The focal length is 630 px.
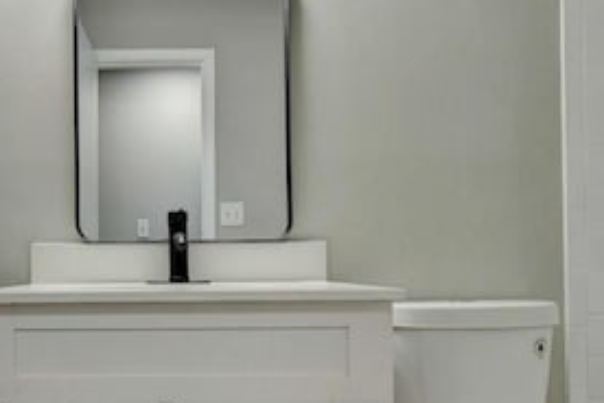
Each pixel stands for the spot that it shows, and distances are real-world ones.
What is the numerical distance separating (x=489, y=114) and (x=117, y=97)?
1.00m

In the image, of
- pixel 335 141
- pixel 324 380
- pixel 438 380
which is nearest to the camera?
pixel 324 380

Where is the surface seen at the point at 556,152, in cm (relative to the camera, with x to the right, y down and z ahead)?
(65, -13, 184)

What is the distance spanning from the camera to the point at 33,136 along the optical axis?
62.8 inches

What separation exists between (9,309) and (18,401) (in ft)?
0.56

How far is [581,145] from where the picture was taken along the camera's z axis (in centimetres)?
183

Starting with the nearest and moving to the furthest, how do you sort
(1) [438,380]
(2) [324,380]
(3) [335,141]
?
(2) [324,380] < (1) [438,380] < (3) [335,141]

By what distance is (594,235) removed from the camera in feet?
5.97

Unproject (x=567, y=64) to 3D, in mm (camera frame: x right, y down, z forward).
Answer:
(679, -357, 1848)

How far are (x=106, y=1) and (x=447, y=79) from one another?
0.94 metres

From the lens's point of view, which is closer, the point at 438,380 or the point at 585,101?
the point at 438,380

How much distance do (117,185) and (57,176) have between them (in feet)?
0.53

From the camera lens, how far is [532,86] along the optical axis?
1.84m

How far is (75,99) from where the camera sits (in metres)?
1.62

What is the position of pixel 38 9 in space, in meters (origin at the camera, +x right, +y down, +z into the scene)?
(-0.71, -0.51, 1.61)

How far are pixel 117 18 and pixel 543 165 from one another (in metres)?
1.20

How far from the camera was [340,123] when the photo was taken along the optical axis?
1749 mm

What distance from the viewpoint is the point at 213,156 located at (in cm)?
167

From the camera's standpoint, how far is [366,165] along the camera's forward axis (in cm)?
176

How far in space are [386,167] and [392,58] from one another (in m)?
0.29

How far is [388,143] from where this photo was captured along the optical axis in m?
1.77

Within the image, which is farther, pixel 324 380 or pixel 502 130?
pixel 502 130
